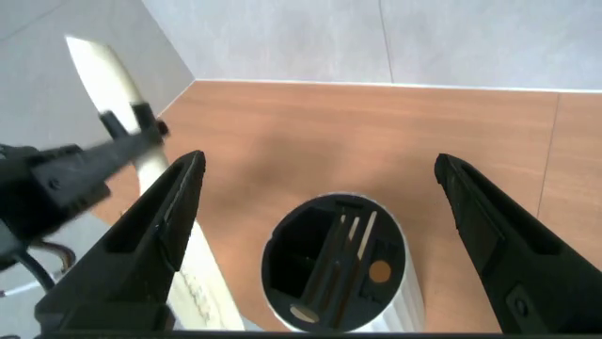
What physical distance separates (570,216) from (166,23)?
113.7 centimetres

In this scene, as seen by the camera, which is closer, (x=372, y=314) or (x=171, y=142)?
(x=372, y=314)

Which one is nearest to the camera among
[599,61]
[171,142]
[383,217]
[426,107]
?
[383,217]

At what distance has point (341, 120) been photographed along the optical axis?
0.76 m

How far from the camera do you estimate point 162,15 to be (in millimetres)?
982

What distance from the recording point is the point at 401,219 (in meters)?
0.53

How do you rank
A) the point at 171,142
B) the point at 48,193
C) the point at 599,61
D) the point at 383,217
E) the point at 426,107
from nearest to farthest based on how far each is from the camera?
the point at 48,193 < the point at 383,217 < the point at 599,61 < the point at 426,107 < the point at 171,142

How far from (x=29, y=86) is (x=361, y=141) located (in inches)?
34.89

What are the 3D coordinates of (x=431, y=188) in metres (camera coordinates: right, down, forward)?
(0.237, 0.038, 0.549)

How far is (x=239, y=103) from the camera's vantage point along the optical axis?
1.00 m

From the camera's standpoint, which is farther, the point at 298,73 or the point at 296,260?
the point at 298,73

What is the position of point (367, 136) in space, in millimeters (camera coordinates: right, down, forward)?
(155, -71, 696)

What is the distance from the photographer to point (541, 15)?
18.53 inches

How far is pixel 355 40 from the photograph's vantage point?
0.68 meters

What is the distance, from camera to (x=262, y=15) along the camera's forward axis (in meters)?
0.76

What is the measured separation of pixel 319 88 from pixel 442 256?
0.56 m

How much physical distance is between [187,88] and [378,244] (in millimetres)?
1066

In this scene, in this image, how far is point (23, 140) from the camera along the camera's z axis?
2.726 feet

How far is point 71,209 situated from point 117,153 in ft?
0.16

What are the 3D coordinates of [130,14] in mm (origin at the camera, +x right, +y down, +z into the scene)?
(-526, -476, 950)

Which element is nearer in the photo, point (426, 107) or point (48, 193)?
point (48, 193)

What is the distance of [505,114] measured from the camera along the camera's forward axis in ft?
1.92

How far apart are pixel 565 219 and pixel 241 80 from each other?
3.040 ft
